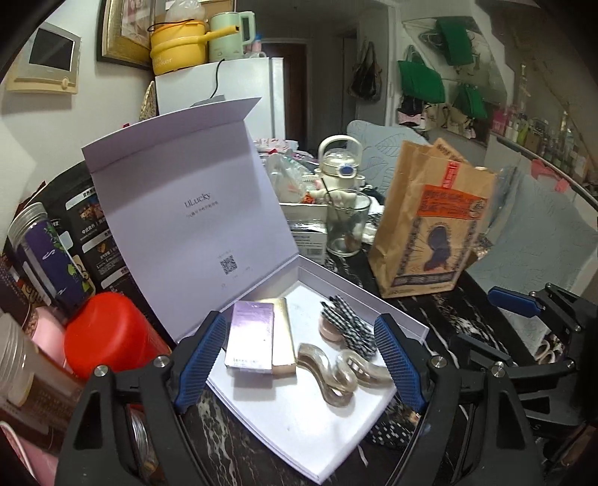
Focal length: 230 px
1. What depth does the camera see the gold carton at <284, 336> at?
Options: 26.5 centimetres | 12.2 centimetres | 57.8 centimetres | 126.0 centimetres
26.5 centimetres
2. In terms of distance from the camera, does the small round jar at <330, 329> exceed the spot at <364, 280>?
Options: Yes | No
No
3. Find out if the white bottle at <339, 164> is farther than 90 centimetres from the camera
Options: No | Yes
No
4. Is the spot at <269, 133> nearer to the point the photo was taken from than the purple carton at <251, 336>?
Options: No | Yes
No
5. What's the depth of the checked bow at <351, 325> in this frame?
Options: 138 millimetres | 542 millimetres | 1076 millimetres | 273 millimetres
273 millimetres
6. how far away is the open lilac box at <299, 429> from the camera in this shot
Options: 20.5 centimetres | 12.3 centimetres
20.5 centimetres
